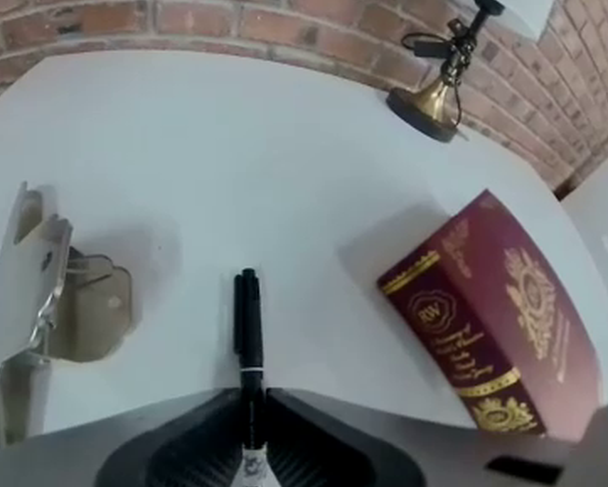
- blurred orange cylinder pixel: No blurred orange cylinder in this image
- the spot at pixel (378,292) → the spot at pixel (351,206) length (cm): 7.3
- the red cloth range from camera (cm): Not in view
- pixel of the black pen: (248,307)
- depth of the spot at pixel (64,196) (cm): 11.8
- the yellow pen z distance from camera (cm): Yellow pen not visible
